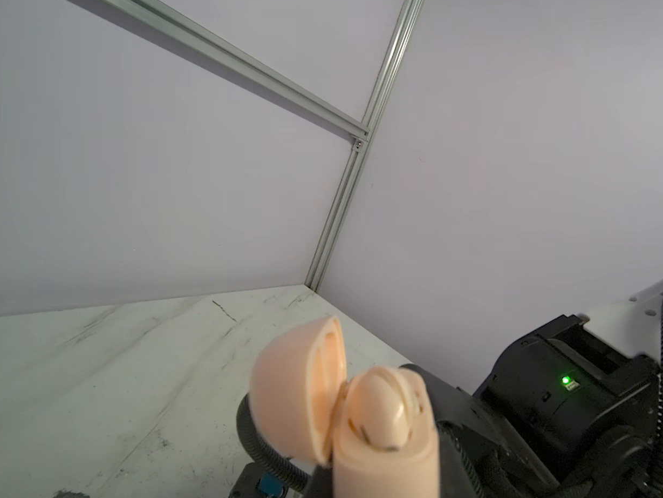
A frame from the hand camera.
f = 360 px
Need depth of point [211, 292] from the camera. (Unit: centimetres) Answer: Approximately 78.1 cm.
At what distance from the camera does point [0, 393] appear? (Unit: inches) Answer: Approximately 16.3 in.
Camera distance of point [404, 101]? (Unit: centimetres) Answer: Approximately 85.7 cm.
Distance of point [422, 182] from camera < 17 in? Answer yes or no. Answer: No.
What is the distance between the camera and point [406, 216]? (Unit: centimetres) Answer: Approximately 85.8 cm.
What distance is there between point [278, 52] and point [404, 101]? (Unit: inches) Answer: Approximately 13.4 in.
